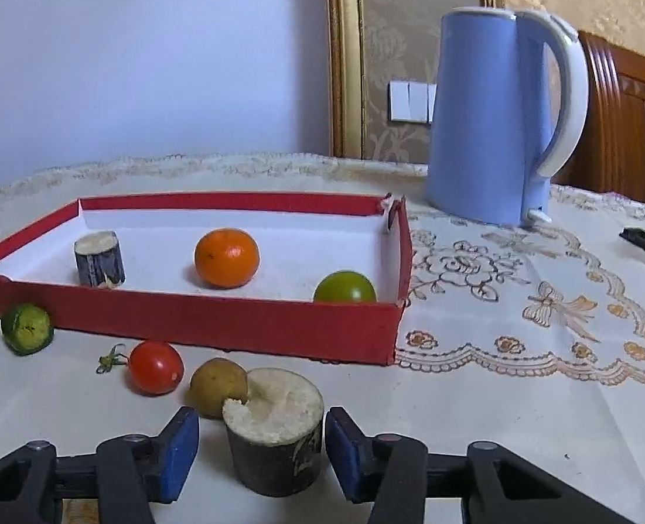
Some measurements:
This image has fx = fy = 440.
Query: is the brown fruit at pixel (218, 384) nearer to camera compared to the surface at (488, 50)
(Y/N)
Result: Y
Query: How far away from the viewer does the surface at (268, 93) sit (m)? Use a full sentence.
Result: The distance between the lens and the surface at (268, 93) is 1.016 m.
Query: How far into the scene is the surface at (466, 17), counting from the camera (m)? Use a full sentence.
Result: Looking through the camera, the surface at (466, 17) is about 0.390 m away.
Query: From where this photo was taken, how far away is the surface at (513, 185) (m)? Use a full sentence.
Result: Along the camera's viewing axis, the surface at (513, 185) is 0.423 m out.
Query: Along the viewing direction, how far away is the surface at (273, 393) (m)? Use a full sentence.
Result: The distance from the camera to the surface at (273, 393) is 0.130 m.
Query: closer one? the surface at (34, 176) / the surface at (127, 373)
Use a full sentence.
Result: Comparing the surface at (34, 176) and the surface at (127, 373), the smaller distance from the camera belongs to the surface at (127, 373).
